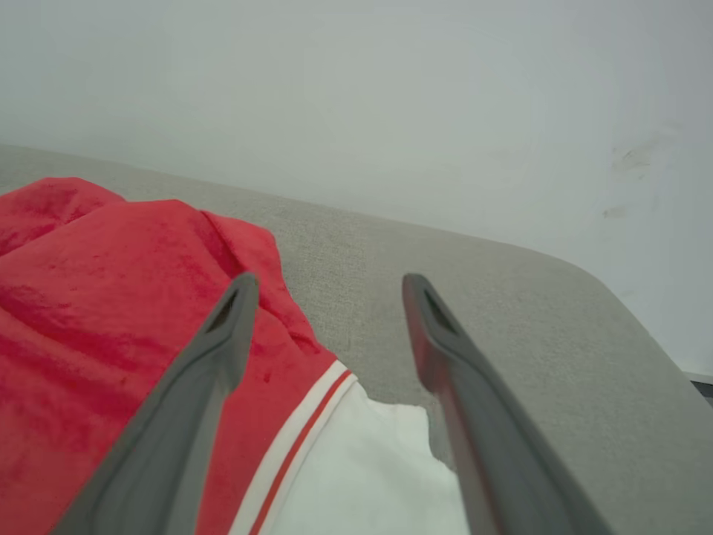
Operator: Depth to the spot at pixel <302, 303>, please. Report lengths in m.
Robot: 0.268 m
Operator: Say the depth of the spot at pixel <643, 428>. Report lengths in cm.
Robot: 26.2 cm
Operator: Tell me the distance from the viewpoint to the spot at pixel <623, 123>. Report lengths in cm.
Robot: 54.0 cm
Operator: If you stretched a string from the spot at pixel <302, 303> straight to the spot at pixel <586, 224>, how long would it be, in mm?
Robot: 558 mm
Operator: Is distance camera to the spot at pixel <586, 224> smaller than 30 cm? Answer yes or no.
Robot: No
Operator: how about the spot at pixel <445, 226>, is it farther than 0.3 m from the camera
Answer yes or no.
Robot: Yes
